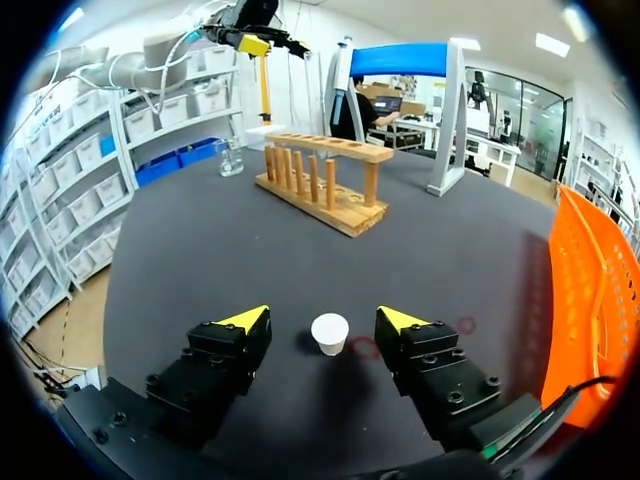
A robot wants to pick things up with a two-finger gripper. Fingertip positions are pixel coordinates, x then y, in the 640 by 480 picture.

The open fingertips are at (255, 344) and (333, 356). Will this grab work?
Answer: No

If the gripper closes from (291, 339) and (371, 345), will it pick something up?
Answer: Yes

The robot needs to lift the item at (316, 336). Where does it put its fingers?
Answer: [[298, 344], [364, 339]]

